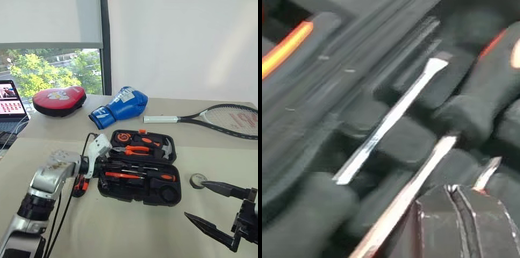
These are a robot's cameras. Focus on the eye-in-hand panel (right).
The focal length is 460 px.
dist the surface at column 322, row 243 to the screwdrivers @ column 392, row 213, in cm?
2.7 cm.
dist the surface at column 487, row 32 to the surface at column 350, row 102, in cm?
9.6 cm.
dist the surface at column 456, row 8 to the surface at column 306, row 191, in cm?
13.6 cm.
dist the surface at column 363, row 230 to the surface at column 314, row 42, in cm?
8.3 cm.
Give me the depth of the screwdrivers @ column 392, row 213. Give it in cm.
15.3 cm.
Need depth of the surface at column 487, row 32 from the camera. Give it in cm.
23.8 cm.
